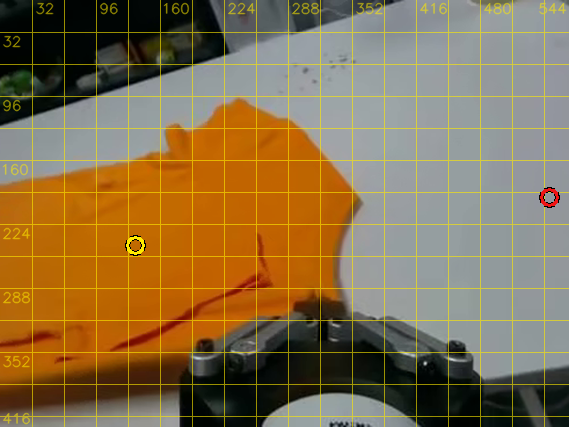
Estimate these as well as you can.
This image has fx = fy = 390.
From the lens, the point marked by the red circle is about 27.7 cm away.
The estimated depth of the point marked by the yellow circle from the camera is 38.2 cm.
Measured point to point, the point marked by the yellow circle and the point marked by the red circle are 36.3 cm apart.
